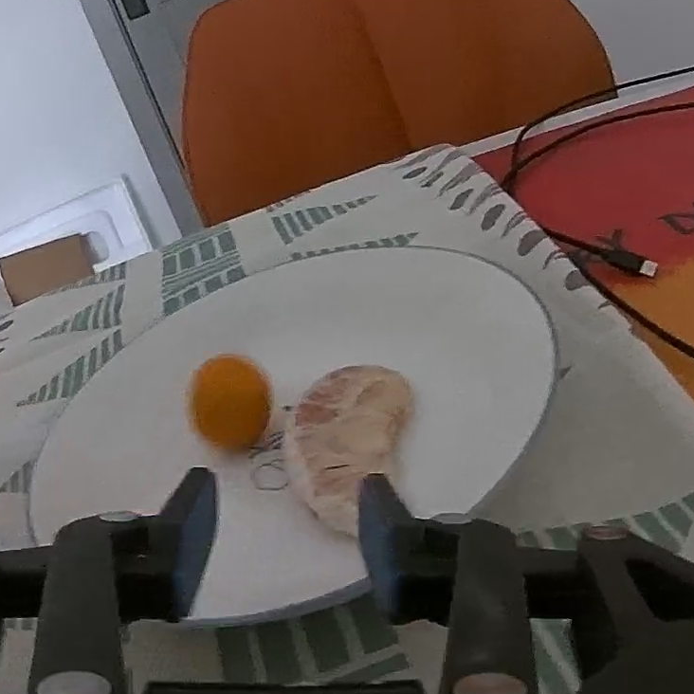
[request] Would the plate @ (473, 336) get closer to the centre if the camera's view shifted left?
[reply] no
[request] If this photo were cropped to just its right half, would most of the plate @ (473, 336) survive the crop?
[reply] yes
